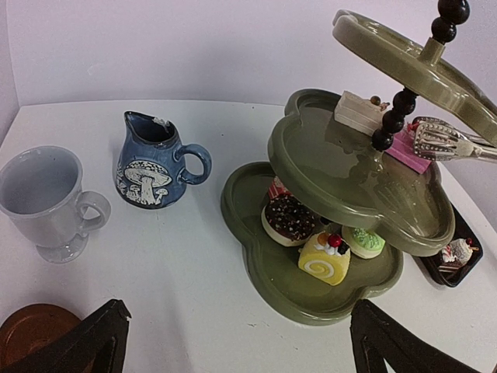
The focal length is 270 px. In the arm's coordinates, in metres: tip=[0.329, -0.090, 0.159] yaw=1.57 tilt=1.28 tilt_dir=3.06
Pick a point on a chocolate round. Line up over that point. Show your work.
Chocolate round: at (289, 217)
Where the gripper would land: (194, 366)
Offset right in the image ≈ 0.094 m
Offset up in the image ≈ 0.170 m
Image right, in the arm's axes = (cos(yaw), sin(yaw)) = (cos(1.57), sin(1.57)) = (0.001, 1.000)
Image up, in the arm's axes = (-sin(yaw), cos(yaw)) = (-1.000, 0.001)
Move = offset right · image right + offset up · image up = 0.094 · (0.001, 1.000) + 0.170 · (-1.000, 0.001) = (-0.170, 0.094) m
Goal = tip + move = (0.329, -0.090) + (-0.170, 0.094) = (0.159, 0.004) m
Distance to move = √((-0.170)² + 0.094²) = 0.194 m
Lined up already (within 0.02 m)? 0.194 ≥ 0.02, so no
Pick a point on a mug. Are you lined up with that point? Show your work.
Mug: at (43, 198)
Where the gripper would land: (194, 366)
Offset right in the image ≈ -0.180 m
Offset up in the image ≈ 0.117 m
Image right, in the arm's axes = (cos(yaw), sin(yaw)) = (cos(1.57), sin(1.57)) = (0.001, 1.000)
Image up, in the arm's axes = (-sin(yaw), cos(yaw)) = (-1.000, 0.001)
Move = offset right · image right + offset up · image up = -0.180 · (0.001, 1.000) + 0.117 · (-1.000, 0.001) = (-0.117, -0.180) m
Goal = tip + move = (0.329, -0.090) + (-0.117, -0.180) = (0.212, -0.270) m
Distance to move = √((-0.117)² + (-0.180)²) = 0.215 m
Lined up (within 0.02 m)? 0.215 ≥ 0.02, so no
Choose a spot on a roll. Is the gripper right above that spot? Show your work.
Roll: at (324, 258)
Where the gripper would land: (194, 366)
Offset right in the image ≈ 0.125 m
Offset up in the image ≈ 0.111 m
Image right, in the arm's axes = (cos(yaw), sin(yaw)) = (cos(1.57), sin(1.57)) = (0.001, 1.000)
Image up, in the arm's axes = (-sin(yaw), cos(yaw)) = (-1.000, 0.001)
Move = offset right · image right + offset up · image up = 0.125 · (0.001, 1.000) + 0.111 · (-1.000, 0.001) = (-0.111, 0.125) m
Goal = tip + move = (0.329, -0.090) + (-0.111, 0.125) = (0.218, 0.035) m
Distance to move = √((-0.111)² + 0.125²) = 0.167 m
Lined up (within 0.02 m)? 0.167 ≥ 0.02, so no
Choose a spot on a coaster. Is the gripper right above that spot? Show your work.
Coaster: at (31, 330)
Where the gripper would land: (194, 366)
Offset right in the image ≈ -0.155 m
Offset up in the image ≈ -0.005 m (measured in the arm's xy plane; from this camera angle, the point appears above the landing spot)
Image right, in the arm's axes = (cos(yaw), sin(yaw)) = (cos(1.57), sin(1.57)) = (0.001, 1.000)
Image up, in the arm's axes = (-sin(yaw), cos(yaw)) = (-1.000, 0.001)
Move = offset right · image right + offset up · image up = -0.155 · (0.001, 1.000) + (-0.005) · (-1.000, 0.001) = (0.005, -0.155) m
Goal = tip + move = (0.329, -0.090) + (0.005, -0.155) = (0.334, -0.245) m
Distance to move = √(0.005² + (-0.155)²) = 0.155 m
Lined up (within 0.02 m)? 0.155 ≥ 0.02, so no
